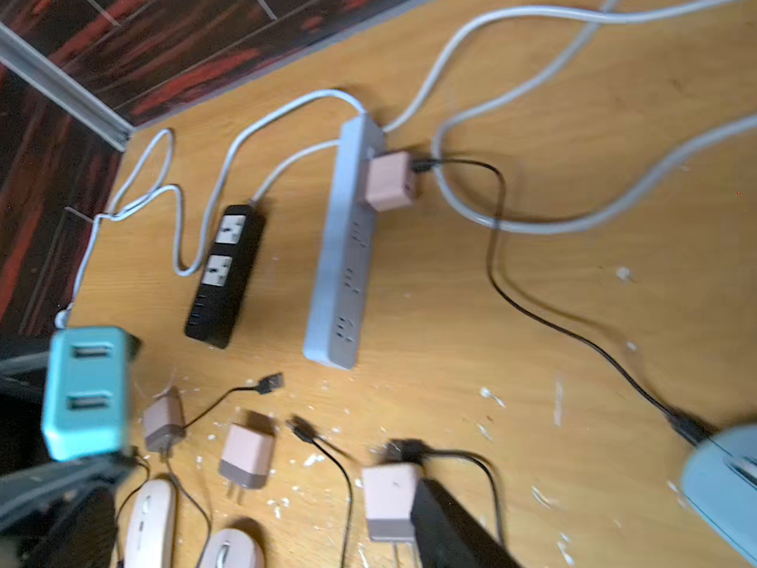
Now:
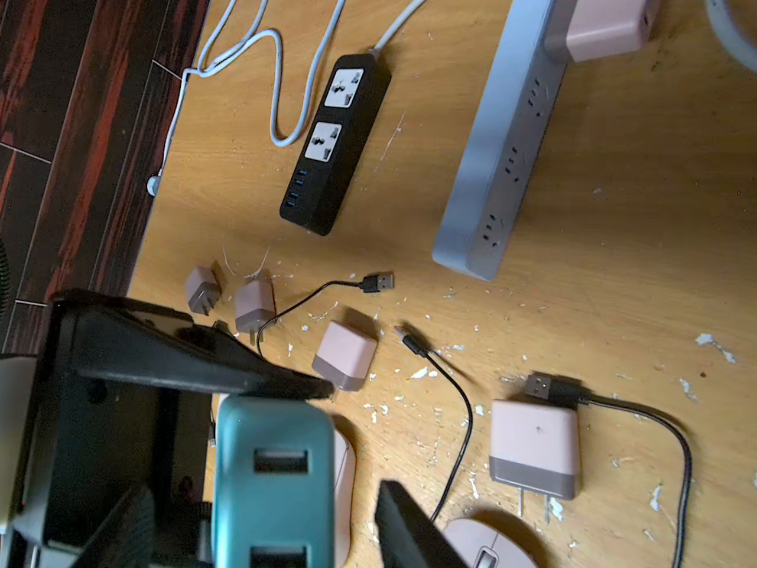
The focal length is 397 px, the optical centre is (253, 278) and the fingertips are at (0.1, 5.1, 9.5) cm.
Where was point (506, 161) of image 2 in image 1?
[344, 278]
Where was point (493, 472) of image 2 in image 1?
[370, 534]
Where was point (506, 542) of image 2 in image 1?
out of view
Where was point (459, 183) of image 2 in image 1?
[315, 295]
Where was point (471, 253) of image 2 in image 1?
[330, 348]
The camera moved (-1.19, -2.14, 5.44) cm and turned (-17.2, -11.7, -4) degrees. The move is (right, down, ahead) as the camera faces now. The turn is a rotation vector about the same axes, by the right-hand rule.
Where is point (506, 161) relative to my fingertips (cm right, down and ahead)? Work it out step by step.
Match in image 1: (344, 278)
Lens distortion: small
With the camera's turn undone = (344, 278) rotated by (17.2, 11.7, 4) degrees = (446, 161)
Parallax in x = 446 − 506 = -60 px
Pixels from centre = 446 − 253 = 193 px
Depth = (focal length × move right − pixels from centre × move ahead) / parallax = (397 × (-1.19) − 193 × 5.44) / (-60) = (-472.43 − 1049.92) / (-60) = -1522.35 / (-60) = 25.4 cm
Right of the camera ≈ 16.2 cm
Down from the camera ≈ -6.9 cm
Offset = (right, down, depth) − fingertips = (16.2, -6.9, 25.4) − (0.1, 5.1, 9.5) = (16.1, -12.0, 15.9) cm
Between the fingers? no
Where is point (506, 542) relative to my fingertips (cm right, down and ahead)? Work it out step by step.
Match in image 1: out of view, so can't triangulate
Depth ≈ 23.1 cm
Right of the camera ≈ 14.7 cm
Down from the camera ≈ 14.4 cm
Offset = (right, down, depth) − fingertips = (14.7, 14.4, 23.1) − (0.1, 5.1, 9.5) = (14.6, 9.3, 13.6) cm
Between the fingers? no
